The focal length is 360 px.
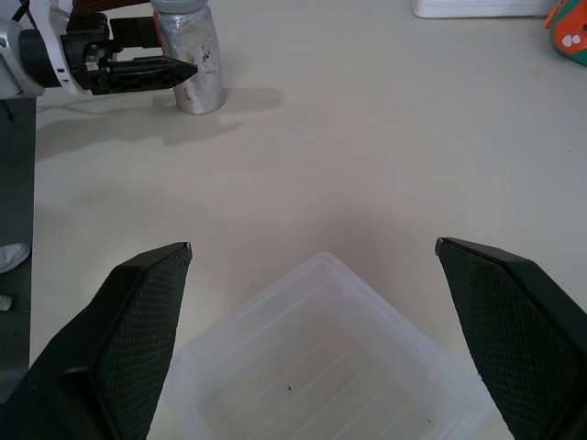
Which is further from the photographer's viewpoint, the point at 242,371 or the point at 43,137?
the point at 43,137

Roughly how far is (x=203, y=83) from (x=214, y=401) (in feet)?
0.932

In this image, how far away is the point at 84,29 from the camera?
0.293 m

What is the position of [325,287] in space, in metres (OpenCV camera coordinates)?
(0.025, 0.043, 0.228)

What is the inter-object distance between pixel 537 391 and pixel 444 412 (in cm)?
14.1

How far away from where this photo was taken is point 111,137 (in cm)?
35.8

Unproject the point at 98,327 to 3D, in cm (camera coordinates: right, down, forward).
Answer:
(-3.2, 1.9, 6.1)

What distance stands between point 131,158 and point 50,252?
11.2 centimetres

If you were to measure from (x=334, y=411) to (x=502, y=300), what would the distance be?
0.139 m

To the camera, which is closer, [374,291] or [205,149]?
[374,291]

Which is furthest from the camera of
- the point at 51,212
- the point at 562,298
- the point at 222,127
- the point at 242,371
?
the point at 222,127

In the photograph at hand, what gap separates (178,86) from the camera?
0.359m

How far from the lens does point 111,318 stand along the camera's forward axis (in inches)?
2.47

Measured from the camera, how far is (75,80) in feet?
0.997

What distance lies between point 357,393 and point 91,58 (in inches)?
12.27

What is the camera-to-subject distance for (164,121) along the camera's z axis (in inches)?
14.80

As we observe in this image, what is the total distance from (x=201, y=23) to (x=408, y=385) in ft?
1.048

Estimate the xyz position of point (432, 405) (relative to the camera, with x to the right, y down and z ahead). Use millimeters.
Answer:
(76, 96, 183)

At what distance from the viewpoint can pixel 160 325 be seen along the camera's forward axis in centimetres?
7.9

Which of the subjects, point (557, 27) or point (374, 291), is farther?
point (557, 27)

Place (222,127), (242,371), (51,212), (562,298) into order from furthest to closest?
(222,127) → (51,212) → (242,371) → (562,298)

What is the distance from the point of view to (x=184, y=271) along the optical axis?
102mm

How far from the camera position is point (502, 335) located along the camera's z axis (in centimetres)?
7.3
